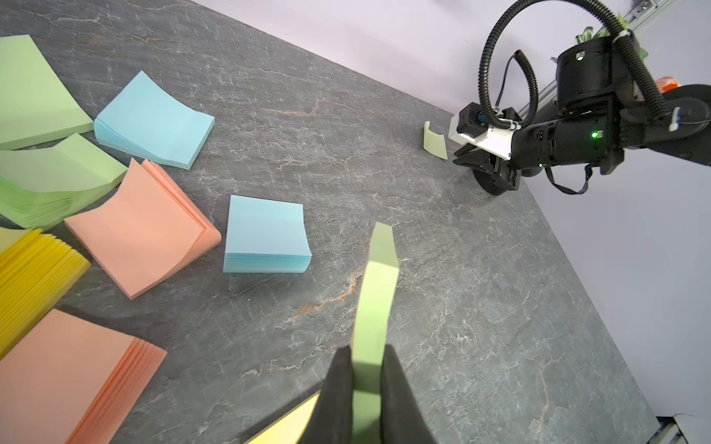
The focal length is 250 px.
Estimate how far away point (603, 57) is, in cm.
25.8
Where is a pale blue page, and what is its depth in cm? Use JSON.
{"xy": [265, 224], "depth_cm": 25.8}
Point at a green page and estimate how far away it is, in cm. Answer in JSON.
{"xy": [381, 273], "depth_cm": 7.6}
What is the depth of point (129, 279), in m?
0.192
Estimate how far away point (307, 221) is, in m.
0.302
